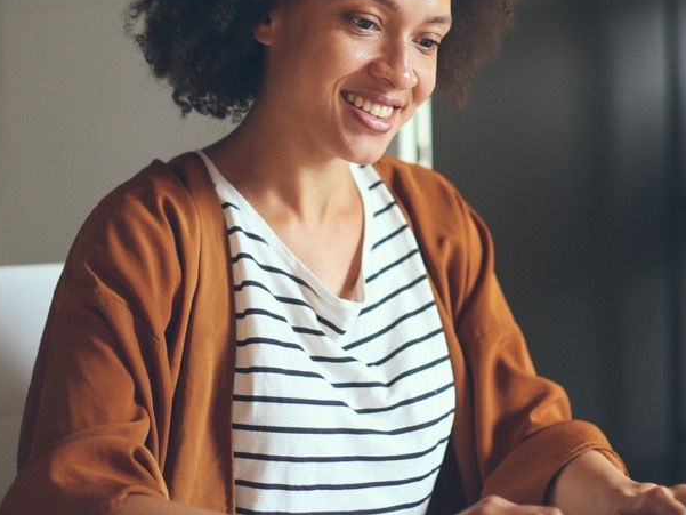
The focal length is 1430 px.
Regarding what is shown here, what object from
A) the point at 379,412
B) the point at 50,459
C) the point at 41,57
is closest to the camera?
the point at 50,459

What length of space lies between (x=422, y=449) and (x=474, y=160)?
1.57 metres

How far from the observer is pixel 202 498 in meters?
1.36

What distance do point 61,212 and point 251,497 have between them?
923mm

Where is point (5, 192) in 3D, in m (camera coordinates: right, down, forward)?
(-0.50, -0.10, 2.17)

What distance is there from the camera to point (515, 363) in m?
1.58

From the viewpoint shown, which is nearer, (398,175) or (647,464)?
(398,175)

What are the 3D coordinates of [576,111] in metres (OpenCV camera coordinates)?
(0.52, -0.32, 3.13)

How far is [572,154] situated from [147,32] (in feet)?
5.41

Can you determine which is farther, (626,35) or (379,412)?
(626,35)

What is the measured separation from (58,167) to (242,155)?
0.74 m

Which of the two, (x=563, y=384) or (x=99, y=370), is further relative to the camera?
(x=563, y=384)

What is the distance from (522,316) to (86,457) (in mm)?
2013

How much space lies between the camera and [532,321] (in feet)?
10.3

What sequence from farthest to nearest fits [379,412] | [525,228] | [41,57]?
[525,228] → [41,57] → [379,412]

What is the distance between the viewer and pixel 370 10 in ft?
4.85

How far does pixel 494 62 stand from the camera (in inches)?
118

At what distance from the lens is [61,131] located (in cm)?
219

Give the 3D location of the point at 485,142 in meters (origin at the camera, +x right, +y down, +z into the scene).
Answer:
(0.30, -0.24, 3.01)

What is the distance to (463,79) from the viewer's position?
186 cm

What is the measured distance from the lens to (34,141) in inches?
85.6

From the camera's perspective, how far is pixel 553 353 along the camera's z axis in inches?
125

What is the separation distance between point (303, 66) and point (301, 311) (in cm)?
26
